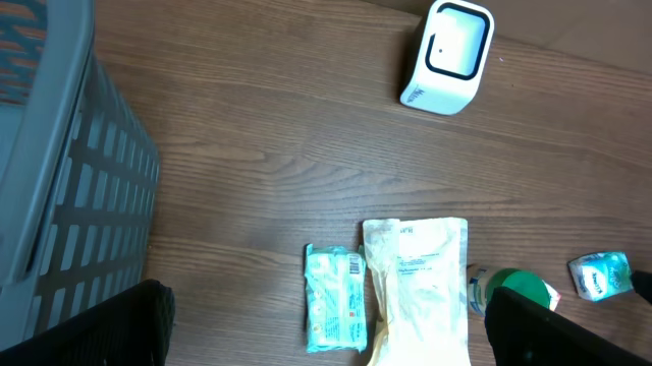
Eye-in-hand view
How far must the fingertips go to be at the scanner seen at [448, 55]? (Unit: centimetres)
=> 40.4 cm
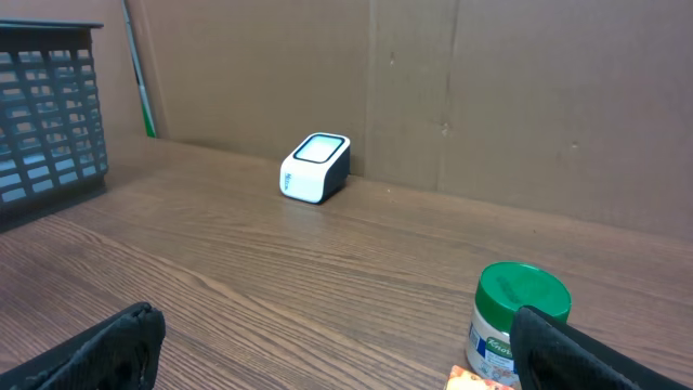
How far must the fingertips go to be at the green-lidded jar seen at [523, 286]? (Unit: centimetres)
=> 23.1 cm
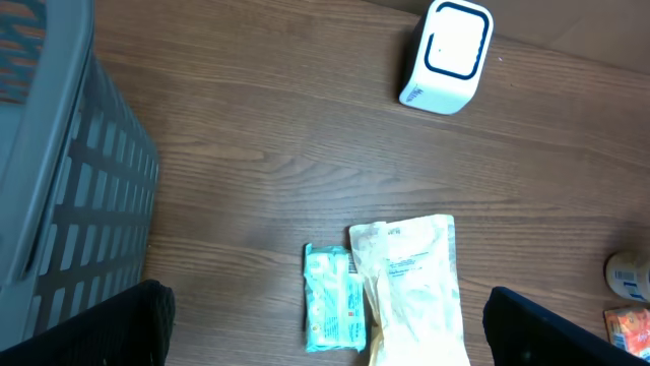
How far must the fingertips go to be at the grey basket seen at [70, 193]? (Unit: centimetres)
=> 16.4 cm
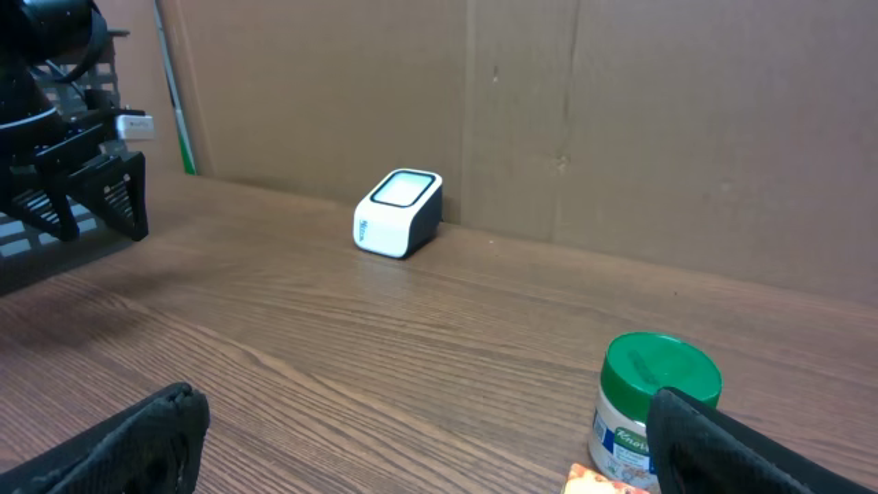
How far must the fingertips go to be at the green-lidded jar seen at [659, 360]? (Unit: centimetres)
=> 23.3 cm
